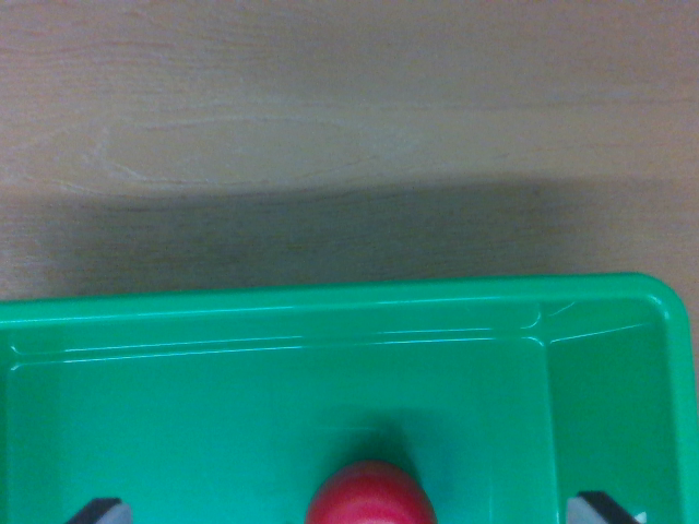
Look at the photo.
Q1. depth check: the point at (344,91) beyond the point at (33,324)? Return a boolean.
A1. True

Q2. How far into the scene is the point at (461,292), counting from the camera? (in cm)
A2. Approximately 31.0 centimeters.

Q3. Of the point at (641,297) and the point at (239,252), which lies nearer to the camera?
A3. The point at (641,297) is closest.

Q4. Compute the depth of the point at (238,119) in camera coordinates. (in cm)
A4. I'd say 44.5 centimeters.

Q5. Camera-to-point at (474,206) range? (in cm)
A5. Somewhere near 44.3 centimeters.

